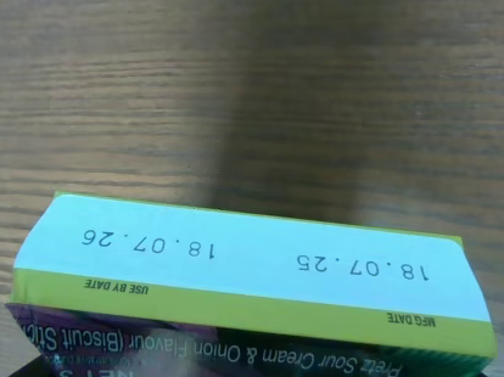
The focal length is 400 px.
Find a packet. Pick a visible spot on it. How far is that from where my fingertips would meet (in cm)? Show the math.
Where the fingertips would meet: pixel (243, 342), depth ≈ 9.5 cm
Packet: pixel (200, 313), depth ≈ 5.4 cm
Ahead = object depth − fingertip depth = 5.4 − 9.5 = -4.1 cm
Right of the fingertips ≈ -0.5 cm
Down from the fingertips ≈ -1.9 cm
Distance = √(ahead² + right² + down²) = √((-4.1)² + (-0.5)² + (-1.9)²) = 4.5 cm
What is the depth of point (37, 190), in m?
0.227
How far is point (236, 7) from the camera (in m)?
0.190
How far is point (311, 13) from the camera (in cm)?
18.3
